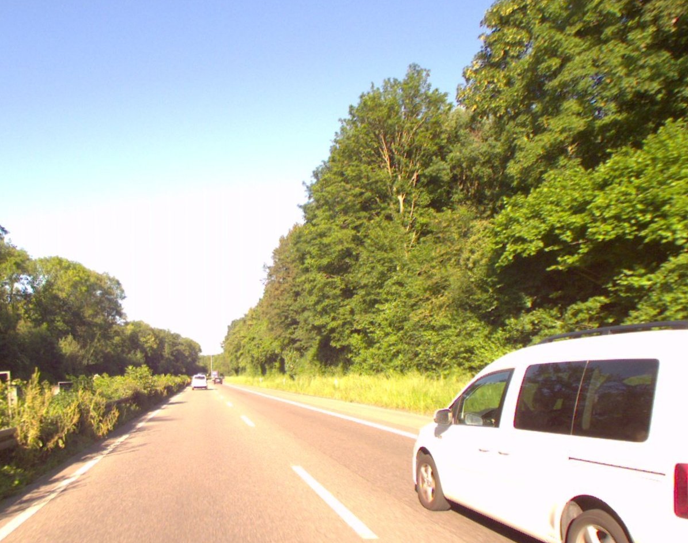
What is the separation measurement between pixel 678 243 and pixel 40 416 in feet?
52.6

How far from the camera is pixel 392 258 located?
119 ft

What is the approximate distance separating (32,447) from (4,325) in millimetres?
47483

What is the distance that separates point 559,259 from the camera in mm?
21838

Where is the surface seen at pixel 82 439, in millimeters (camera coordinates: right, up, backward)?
(-5836, -3655, -11200)

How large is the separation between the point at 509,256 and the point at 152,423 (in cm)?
1274

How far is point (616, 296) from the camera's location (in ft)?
68.0

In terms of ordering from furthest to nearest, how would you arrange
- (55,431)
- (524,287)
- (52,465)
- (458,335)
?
(458,335) > (524,287) > (55,431) > (52,465)

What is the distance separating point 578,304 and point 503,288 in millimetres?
2475

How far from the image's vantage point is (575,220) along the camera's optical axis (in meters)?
19.3

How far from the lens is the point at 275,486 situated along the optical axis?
24.6ft

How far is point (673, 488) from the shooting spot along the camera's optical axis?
3490mm

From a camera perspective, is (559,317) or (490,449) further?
(559,317)

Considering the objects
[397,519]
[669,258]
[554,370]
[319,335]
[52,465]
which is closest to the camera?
[554,370]

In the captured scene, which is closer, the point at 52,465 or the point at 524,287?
the point at 52,465

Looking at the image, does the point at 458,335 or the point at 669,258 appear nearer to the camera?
the point at 669,258

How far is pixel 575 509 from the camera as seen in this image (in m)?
4.16

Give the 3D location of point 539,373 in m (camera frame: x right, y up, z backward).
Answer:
(1.46, -0.84, -4.92)

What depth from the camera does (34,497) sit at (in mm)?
6147

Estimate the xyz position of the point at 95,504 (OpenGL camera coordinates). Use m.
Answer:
(-2.98, -2.76, -5.96)

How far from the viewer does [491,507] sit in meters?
5.17

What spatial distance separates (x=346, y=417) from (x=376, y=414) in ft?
7.60

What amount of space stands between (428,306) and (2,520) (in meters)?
28.2
